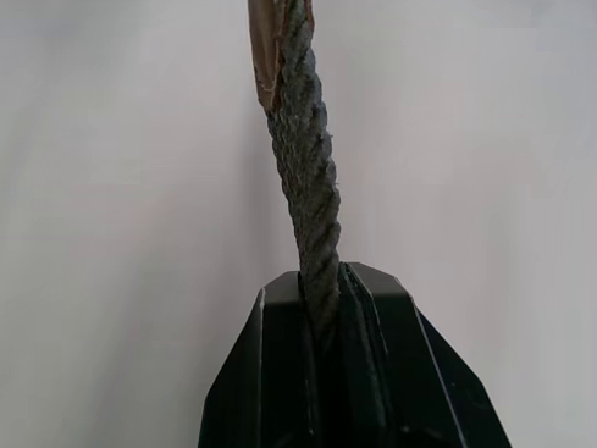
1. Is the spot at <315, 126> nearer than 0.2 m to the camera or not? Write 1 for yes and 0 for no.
1
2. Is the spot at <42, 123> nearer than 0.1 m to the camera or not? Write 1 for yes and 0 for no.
0
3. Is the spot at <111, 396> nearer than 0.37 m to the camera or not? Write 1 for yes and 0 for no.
1
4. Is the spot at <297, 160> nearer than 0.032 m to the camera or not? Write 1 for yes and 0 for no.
0
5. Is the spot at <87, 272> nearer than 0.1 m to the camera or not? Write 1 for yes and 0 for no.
0
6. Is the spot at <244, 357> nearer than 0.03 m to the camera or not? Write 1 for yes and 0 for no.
0
